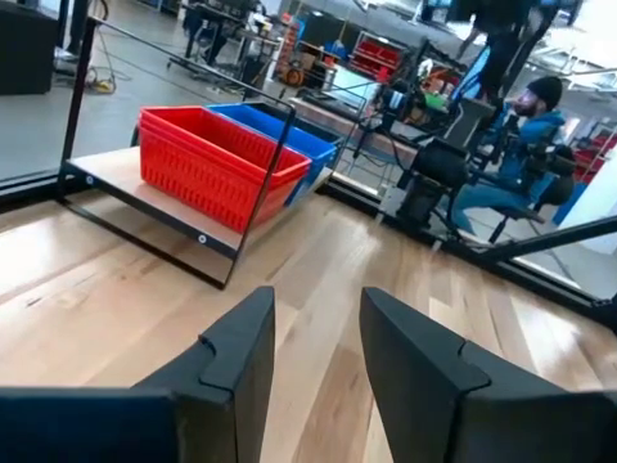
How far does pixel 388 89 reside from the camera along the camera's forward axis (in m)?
1.626

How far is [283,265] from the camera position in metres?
0.476

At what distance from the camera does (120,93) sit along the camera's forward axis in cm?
378.8

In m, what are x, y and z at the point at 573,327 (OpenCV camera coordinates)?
(0.403, 0.146, 0.648)

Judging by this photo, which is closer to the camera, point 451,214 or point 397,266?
point 397,266

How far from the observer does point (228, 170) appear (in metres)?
0.372

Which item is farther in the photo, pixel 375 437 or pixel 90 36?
pixel 90 36

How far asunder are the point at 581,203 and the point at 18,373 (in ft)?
13.580

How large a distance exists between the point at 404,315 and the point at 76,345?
26.4 centimetres

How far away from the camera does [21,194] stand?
371mm

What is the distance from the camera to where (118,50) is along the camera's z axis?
472.7 centimetres

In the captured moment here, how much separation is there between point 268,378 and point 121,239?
0.357 m

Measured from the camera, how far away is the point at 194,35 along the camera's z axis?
154.11 inches

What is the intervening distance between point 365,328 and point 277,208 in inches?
14.28

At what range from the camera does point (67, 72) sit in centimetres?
381.3

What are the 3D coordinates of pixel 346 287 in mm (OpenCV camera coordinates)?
(43, 65, 486)

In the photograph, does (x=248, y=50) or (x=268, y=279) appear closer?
(x=268, y=279)

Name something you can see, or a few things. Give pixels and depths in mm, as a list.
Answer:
- desk [438,301]: 545 mm
